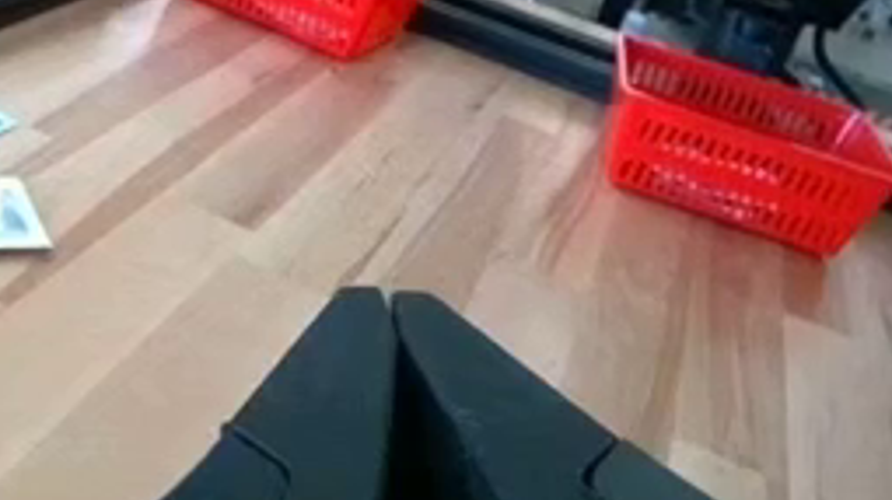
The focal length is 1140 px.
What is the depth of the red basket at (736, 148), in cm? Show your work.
Actual span ≈ 14.9 cm
Opposite edges: (613, 107), (888, 198)
Span in pixels = √((888 − 613)² + (198 − 107)²) = 290 px
Depth = focal length × actual span ÷ span in pixels = 1140 × 14.9 ÷ 290 = 58.6 cm
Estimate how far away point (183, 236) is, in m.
0.455
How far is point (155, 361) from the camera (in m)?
0.378
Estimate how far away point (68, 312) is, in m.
0.390
